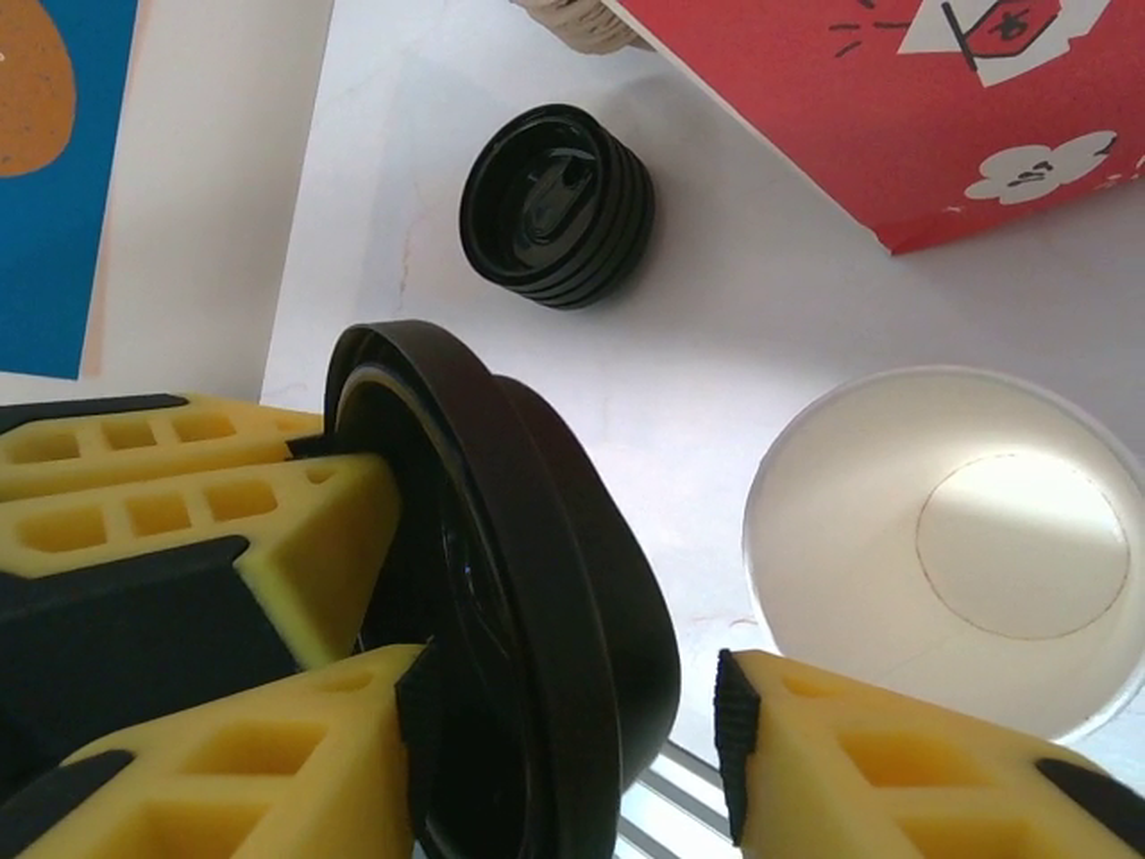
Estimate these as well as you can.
Is the pixel column number of the cardboard napkin box seen at (x=156, y=115) higher than that of the image's centre column?
No
Measured horizontally, which side edge of the photo is a longer distance from the cardboard napkin box seen at (x=156, y=115): right or left?
Right
